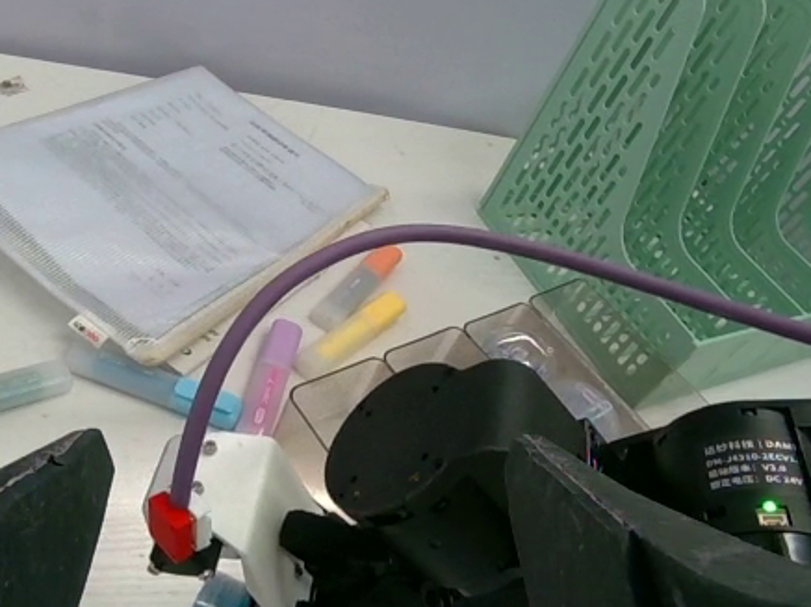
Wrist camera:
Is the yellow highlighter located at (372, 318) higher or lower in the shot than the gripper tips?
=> higher
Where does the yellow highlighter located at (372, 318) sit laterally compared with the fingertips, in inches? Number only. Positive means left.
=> -1.4
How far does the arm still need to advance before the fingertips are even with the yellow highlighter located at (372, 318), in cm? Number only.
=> 31.1
